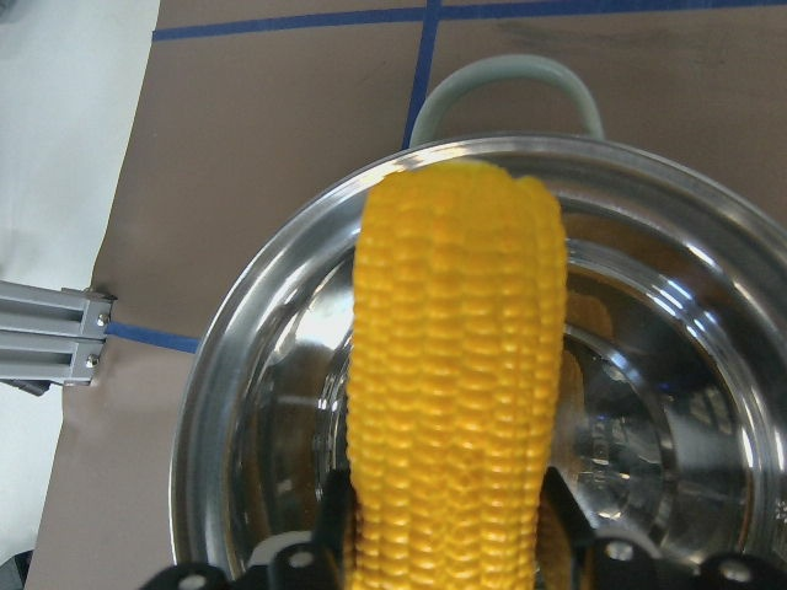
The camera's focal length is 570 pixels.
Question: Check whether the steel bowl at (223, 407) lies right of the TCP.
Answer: no

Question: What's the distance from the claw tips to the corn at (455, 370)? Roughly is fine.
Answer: 5 centimeters

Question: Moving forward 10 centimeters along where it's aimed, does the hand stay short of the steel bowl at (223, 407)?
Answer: no

